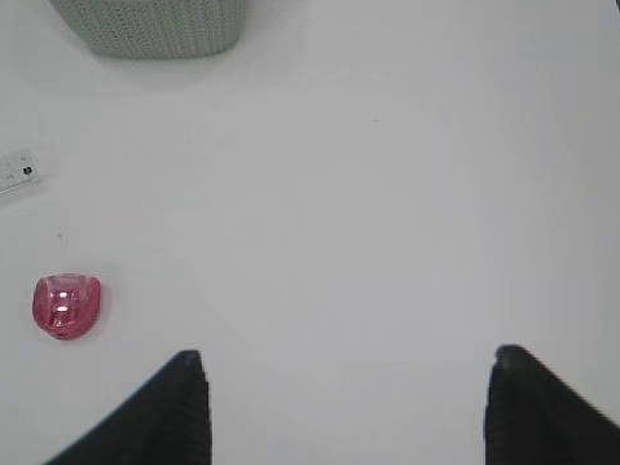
Between the pink pencil sharpener at (66, 306) and the surface at (378, 128), the nearer to the camera turns out to be the pink pencil sharpener at (66, 306).
In camera coordinates, the surface at (365, 106) has a depth of 0.50 m.
From where the picture was taken, the surface at (601, 60) is about 0.51 m away.
The direct distance between the surface at (267, 360) and the pink pencil sharpener at (66, 306) works out to 0.13 m.
